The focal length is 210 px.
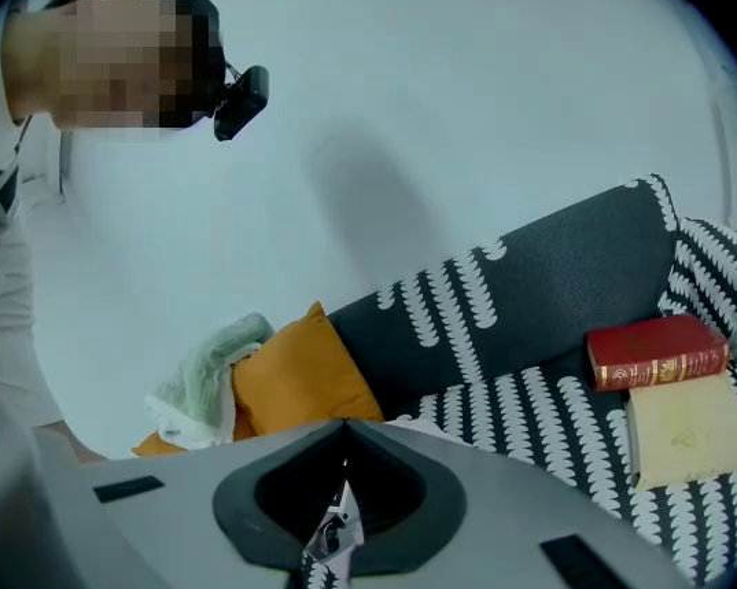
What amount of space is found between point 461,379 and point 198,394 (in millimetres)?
713

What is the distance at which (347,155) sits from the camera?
0.41 metres

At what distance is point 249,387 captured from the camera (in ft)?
1.68

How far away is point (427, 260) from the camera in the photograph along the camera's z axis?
487 mm

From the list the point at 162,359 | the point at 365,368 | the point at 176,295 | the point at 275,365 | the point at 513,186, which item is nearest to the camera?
the point at 513,186

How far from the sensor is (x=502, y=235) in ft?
1.36

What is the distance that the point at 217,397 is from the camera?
0.46m

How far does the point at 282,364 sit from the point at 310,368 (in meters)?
0.08

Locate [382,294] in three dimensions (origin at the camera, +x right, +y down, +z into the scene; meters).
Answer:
(0.035, 0.000, 0.531)

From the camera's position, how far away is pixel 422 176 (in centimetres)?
40.7

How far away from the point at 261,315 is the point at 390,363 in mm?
485

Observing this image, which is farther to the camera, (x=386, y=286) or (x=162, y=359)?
(x=162, y=359)

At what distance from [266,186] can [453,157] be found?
437mm

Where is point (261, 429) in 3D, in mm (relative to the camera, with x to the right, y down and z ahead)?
(-336, 429, 527)

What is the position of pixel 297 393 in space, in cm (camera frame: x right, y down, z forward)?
(-18.2, 25.5, 47.7)

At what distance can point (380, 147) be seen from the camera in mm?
394

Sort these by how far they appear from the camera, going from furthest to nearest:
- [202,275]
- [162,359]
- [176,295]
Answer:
1. [162,359]
2. [176,295]
3. [202,275]

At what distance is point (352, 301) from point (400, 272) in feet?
0.53

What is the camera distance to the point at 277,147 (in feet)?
1.38

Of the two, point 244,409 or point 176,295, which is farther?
point 176,295

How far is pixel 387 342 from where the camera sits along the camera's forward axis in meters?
0.52

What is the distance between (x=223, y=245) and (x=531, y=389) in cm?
93.6

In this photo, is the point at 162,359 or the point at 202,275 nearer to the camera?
the point at 202,275
